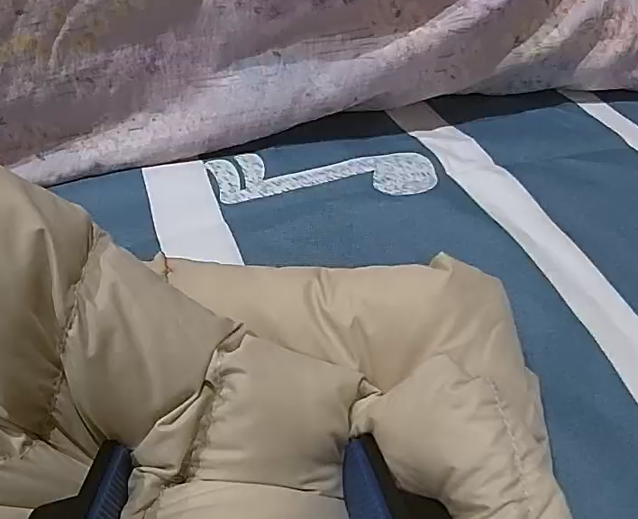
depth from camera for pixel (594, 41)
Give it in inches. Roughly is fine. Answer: 12 inches.
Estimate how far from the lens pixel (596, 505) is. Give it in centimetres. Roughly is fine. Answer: 13 centimetres.
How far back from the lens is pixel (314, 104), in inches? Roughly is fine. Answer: 10 inches.
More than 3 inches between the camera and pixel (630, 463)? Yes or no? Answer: Yes.
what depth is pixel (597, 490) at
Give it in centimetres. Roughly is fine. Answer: 14 centimetres.
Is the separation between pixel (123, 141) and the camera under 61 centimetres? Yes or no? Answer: Yes.
